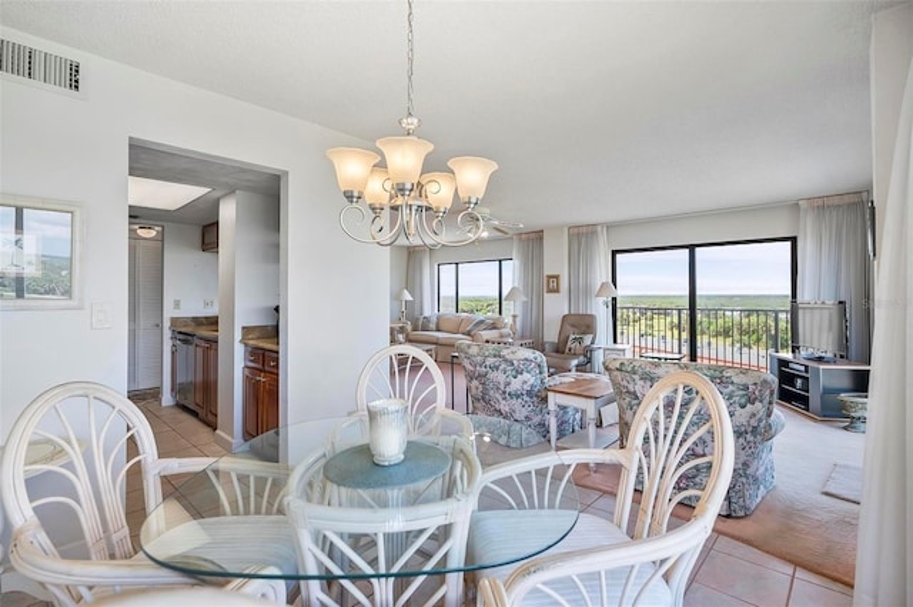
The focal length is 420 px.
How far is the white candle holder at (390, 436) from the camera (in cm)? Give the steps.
Opposite edges: (386, 398), (389, 466)
Physical size ~ 22.2 cm
Size in the image = sqrt((389 - 386)**2 + (466 - 398)**2) = 68 px
Distance = focal length * physical size / size in the image = 420 * 22.2 / 68 = 137.1 cm
